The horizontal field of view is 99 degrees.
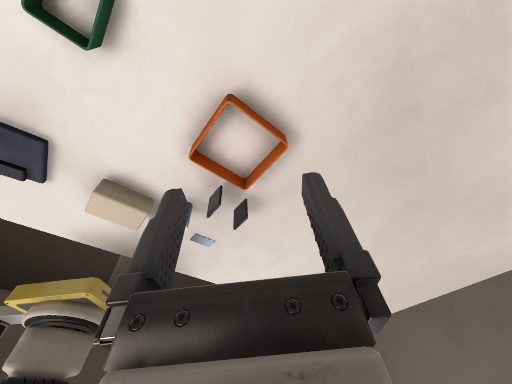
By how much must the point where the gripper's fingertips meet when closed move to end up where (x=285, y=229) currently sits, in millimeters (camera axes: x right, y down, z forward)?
(74, 85, 363)

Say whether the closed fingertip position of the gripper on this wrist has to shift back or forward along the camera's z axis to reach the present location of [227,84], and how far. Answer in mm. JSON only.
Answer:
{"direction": "forward", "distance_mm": 159}

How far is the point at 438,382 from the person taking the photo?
179.8 cm

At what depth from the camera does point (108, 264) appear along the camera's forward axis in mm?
2103

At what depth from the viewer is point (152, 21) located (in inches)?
9.54

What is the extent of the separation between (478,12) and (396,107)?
11.9 centimetres

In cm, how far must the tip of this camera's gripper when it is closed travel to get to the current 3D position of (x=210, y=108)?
22.1

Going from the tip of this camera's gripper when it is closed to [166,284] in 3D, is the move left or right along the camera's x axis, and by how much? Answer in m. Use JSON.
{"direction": "left", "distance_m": 0.031}

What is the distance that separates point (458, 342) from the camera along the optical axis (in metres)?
1.811

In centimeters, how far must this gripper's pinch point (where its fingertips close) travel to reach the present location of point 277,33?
22.6

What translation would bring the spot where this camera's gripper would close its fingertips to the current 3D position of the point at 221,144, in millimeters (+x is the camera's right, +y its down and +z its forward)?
(-47, -75, 216)

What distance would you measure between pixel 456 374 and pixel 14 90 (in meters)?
2.882

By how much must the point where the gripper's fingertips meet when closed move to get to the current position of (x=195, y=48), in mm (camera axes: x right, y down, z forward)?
(-65, -171, 131)

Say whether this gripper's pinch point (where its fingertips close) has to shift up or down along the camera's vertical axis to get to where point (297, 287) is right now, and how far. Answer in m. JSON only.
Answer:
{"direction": "down", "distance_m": 0.029}

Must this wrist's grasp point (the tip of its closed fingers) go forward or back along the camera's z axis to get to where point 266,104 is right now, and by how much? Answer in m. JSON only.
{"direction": "forward", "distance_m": 0.178}

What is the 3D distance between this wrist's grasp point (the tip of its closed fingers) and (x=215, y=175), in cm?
26.4

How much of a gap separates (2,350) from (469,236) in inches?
140.63

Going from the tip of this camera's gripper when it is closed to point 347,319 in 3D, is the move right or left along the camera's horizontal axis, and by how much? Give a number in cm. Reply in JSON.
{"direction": "right", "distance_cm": 3.1}

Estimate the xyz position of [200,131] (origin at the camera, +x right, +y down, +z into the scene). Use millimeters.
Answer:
(-84, -91, 330)

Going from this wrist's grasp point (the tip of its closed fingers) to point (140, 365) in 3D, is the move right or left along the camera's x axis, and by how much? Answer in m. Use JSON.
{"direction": "left", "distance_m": 0.021}
